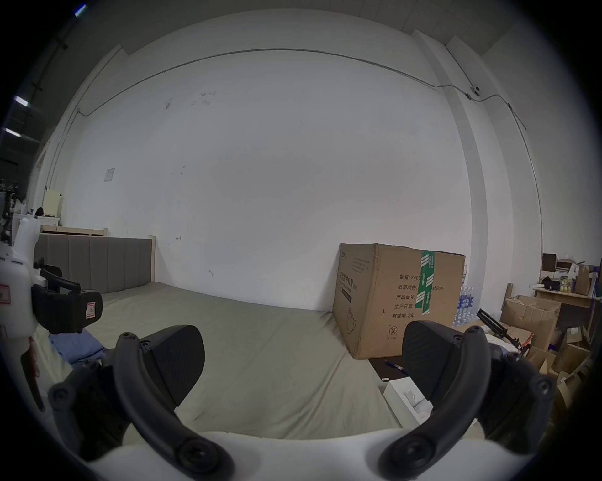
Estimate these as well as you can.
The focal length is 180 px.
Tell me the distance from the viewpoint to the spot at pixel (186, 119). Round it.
1.2 metres from the camera.
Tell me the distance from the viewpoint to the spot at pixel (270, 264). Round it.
1.2 metres from the camera.
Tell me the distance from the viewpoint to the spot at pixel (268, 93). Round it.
1.3 metres from the camera.
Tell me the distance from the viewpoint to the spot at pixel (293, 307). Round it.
1.2 metres from the camera.
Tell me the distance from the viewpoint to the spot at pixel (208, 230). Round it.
1.2 metres from the camera.
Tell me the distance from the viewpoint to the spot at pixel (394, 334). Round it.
0.6 metres from the camera.
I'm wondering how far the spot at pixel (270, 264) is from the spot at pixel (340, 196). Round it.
Approximately 0.7 metres.
